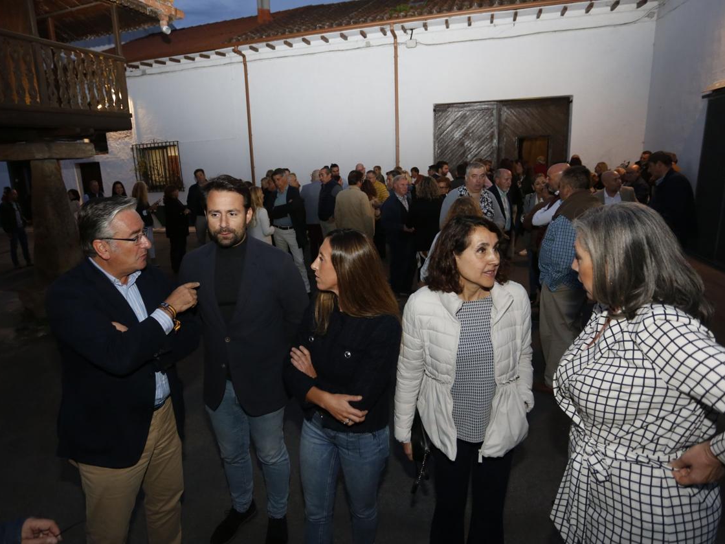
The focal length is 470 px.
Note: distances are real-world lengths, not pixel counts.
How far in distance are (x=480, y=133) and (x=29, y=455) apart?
12.3 m

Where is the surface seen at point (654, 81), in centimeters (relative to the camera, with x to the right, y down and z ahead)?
(709, -462, 1139)

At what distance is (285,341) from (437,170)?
26.2 ft

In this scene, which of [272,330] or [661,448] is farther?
[272,330]

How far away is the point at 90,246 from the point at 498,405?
200 centimetres

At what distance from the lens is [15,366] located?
223 inches

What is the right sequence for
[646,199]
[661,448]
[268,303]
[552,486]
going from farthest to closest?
[646,199], [552,486], [268,303], [661,448]

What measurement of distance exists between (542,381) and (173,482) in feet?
11.5

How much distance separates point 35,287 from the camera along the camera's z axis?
723 cm

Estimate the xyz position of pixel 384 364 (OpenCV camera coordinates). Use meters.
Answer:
(0.10, 0.41, 2.07)

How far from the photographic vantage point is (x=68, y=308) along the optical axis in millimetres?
1921

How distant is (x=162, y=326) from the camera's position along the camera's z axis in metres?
2.01

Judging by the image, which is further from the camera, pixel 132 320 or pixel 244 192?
pixel 244 192

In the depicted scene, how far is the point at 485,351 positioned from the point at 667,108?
11286mm

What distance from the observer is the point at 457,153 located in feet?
44.2

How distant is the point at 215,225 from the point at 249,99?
13.7m

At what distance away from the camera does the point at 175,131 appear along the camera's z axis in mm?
16043

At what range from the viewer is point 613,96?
12.0 metres

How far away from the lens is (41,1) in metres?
8.54

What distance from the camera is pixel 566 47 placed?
39.1 ft

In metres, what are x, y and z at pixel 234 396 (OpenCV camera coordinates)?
(-0.71, 0.69, 2.60)

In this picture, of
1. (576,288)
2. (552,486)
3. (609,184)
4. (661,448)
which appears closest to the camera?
(661,448)

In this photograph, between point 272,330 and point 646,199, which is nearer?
point 272,330
